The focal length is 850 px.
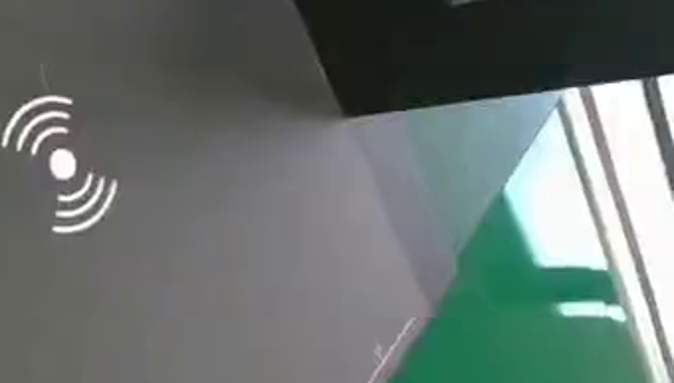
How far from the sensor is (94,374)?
340mm

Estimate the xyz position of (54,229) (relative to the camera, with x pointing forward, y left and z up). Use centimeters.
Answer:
(33.0, 10.5, -1.4)

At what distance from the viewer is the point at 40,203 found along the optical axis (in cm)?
32.5

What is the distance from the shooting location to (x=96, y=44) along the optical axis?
1.142 feet

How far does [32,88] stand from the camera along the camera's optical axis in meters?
0.326

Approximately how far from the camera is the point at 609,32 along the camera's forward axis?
354mm

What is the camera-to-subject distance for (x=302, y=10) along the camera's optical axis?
44.7 cm

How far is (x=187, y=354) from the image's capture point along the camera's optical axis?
37.8 cm

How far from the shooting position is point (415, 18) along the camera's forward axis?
40.8 centimetres

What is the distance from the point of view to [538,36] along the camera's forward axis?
375 millimetres
